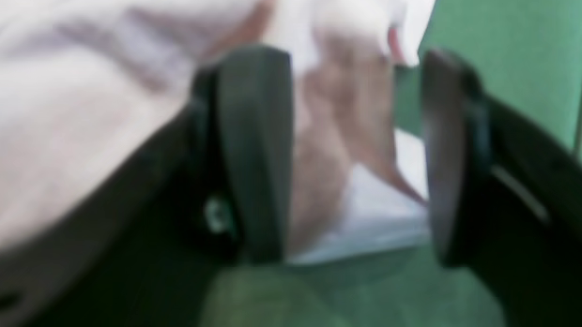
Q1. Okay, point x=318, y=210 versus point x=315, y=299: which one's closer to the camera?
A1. Point x=318, y=210

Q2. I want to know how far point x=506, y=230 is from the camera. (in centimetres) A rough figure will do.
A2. 8 centimetres

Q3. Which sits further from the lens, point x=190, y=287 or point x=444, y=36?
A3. Point x=444, y=36

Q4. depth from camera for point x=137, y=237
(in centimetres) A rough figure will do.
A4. 8 centimetres

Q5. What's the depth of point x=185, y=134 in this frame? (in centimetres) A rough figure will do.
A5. 10 centimetres

